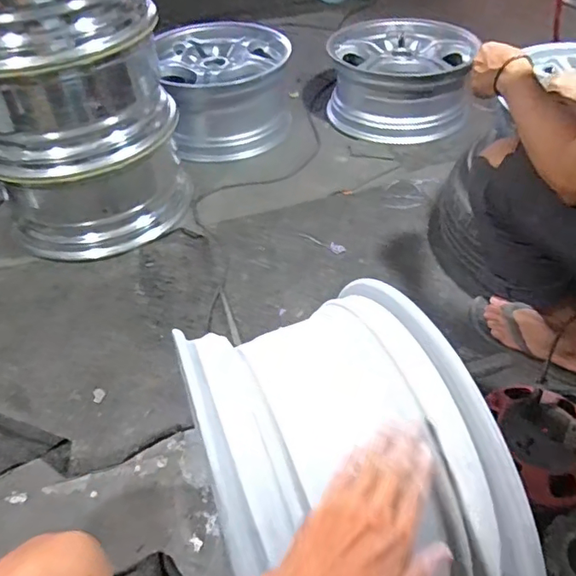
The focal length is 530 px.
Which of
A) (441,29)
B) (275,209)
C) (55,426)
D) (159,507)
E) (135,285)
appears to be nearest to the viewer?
(159,507)

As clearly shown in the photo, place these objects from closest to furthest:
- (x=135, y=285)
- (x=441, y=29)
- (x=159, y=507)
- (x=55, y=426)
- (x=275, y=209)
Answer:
(x=159, y=507) < (x=55, y=426) < (x=135, y=285) < (x=275, y=209) < (x=441, y=29)

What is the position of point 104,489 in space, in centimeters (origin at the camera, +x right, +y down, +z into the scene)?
(-29.2, 32.0, 84.5)

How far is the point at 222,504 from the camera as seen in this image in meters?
0.390

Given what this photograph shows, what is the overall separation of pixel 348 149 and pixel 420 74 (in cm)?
25.5

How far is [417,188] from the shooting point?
4.243 feet

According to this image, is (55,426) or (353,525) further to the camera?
(55,426)

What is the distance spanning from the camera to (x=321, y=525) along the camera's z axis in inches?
17.97

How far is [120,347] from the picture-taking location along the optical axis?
1.001m

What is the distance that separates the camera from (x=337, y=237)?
118.7 centimetres

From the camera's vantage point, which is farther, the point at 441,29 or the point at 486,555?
the point at 441,29

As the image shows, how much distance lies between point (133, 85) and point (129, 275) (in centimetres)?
38.9

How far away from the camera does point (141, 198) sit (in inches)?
46.96

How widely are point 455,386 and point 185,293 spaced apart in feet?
2.411

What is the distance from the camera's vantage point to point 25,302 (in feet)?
3.366

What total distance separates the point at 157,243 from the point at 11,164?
0.322m

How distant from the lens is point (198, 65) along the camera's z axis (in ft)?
4.560

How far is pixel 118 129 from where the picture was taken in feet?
3.438

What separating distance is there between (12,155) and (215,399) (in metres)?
0.853

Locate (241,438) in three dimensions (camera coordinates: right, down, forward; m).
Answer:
(-0.037, 0.118, 0.419)

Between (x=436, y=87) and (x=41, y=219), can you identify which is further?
(x=436, y=87)

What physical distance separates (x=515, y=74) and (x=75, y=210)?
0.902m

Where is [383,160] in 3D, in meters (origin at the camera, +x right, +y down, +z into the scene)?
(0.240, -0.322, 1.343)
